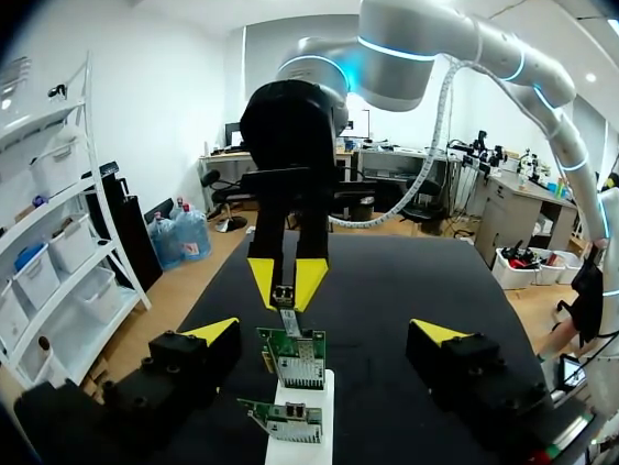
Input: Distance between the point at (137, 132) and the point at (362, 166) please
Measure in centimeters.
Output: Roughly 235.4 cm
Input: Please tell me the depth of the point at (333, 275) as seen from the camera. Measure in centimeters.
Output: Roughly 50.1 cm
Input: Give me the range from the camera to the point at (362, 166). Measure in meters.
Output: Roughly 2.469 m
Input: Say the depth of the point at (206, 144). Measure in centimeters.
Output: Roughly 251.0 cm
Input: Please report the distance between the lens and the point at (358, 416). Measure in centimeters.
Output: Roughly 23.0 cm
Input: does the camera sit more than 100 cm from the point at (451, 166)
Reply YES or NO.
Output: YES
